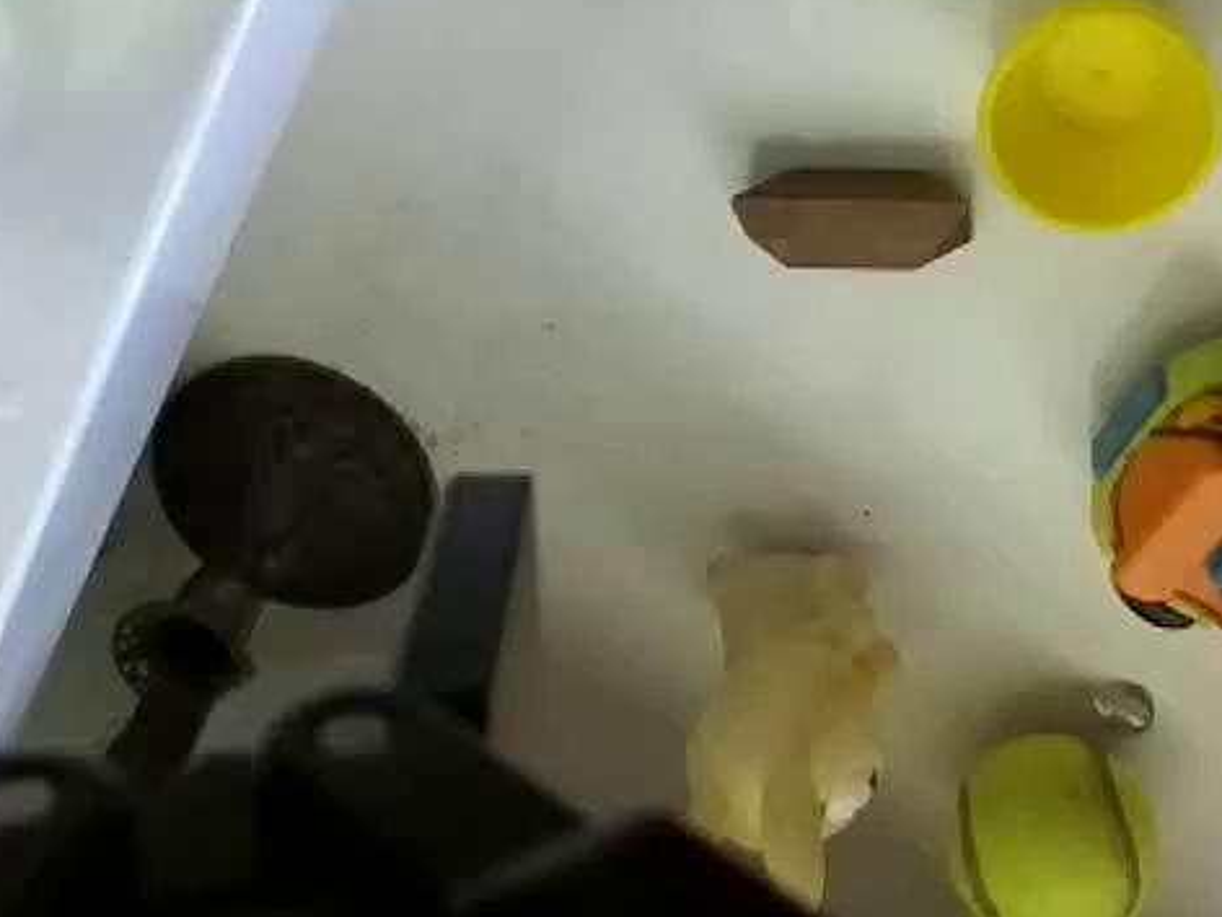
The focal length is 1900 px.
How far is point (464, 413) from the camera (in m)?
0.59
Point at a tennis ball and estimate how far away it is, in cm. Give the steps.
Pixel: (1060, 830)
Edges: (956, 840), (1153, 840)
Apparent size = 1153 − 956 = 197 px
Actual size ≈ 5.8 cm
Distance from the camera = focal length × actual size ÷ apparent size = 1900 × 5.8 ÷ 197 = 55.9 cm
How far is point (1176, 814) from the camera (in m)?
0.61
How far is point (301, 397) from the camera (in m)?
0.59
